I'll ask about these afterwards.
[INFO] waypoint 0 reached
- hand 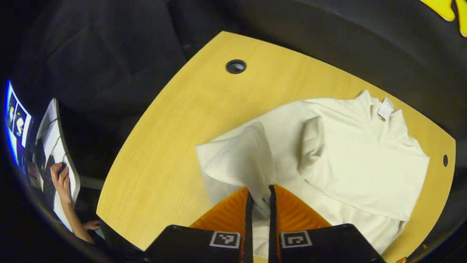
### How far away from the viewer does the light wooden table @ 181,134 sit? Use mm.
355 mm

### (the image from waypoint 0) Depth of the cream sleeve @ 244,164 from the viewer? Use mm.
156 mm

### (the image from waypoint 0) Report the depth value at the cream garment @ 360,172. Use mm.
266 mm

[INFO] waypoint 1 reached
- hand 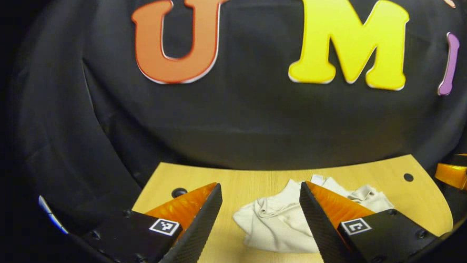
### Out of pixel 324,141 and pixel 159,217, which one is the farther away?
pixel 324,141

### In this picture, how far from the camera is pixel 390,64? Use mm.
236 mm

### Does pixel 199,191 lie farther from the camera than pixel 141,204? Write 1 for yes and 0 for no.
0

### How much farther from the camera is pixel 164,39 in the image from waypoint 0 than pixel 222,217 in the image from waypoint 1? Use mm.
165 mm

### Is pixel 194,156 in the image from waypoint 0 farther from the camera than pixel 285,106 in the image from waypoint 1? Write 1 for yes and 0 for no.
0

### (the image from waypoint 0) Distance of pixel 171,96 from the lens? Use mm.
396 mm

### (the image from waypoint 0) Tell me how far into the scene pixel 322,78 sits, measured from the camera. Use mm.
373 mm

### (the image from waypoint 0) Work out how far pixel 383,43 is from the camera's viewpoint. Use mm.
204 mm

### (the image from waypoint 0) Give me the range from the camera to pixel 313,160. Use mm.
234 mm

